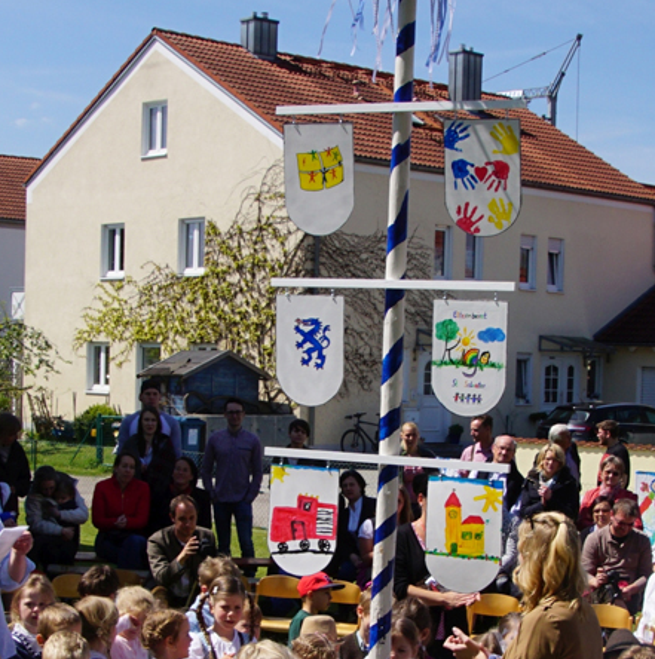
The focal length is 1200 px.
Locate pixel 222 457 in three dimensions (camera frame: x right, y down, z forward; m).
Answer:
(-1.07, 1.30, 12.10)

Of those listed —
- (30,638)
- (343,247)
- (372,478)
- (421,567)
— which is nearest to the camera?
(30,638)

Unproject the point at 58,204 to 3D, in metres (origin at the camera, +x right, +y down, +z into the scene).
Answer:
(-7.16, -3.35, 31.92)

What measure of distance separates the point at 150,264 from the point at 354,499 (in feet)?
68.7

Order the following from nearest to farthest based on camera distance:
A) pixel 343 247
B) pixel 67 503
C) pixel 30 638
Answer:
pixel 30 638 → pixel 67 503 → pixel 343 247

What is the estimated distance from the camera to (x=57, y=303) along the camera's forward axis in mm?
31890

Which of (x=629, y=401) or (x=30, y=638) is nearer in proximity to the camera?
(x=30, y=638)

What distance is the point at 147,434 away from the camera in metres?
11.1

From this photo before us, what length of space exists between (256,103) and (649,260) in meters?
13.7

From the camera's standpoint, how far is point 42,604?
5.79 m

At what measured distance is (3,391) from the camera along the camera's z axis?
2689 cm

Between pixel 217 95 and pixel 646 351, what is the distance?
543 inches

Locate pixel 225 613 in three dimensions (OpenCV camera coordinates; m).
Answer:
(-0.50, 1.39, 5.83)

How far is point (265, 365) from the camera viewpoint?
2741 cm

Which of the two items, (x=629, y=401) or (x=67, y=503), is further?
(x=629, y=401)

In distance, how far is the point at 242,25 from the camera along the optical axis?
30817mm

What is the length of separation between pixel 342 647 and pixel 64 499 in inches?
183

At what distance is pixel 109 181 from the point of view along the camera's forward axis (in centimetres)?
3062

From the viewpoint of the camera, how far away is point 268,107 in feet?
91.5

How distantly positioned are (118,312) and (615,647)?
24.6 meters

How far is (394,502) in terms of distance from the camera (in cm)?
454

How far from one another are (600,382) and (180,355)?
14.1m

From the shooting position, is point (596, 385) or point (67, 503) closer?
point (67, 503)
